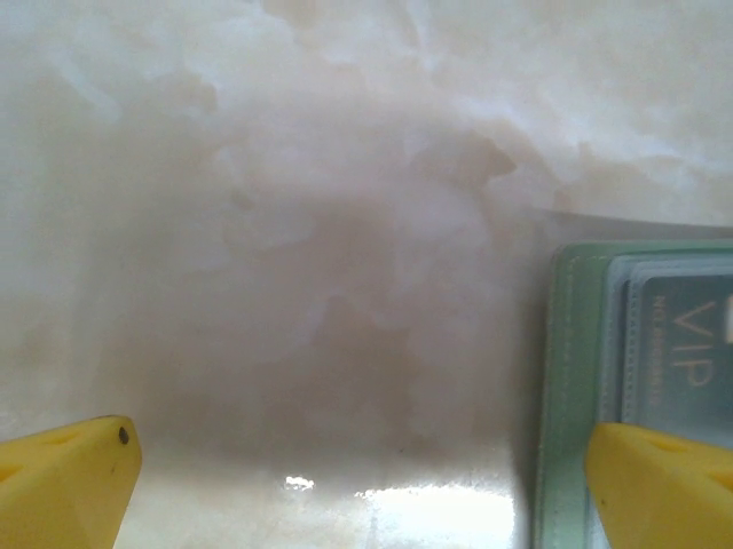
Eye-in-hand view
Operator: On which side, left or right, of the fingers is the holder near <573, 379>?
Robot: right
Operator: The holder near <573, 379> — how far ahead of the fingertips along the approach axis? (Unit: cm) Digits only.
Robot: 1.4
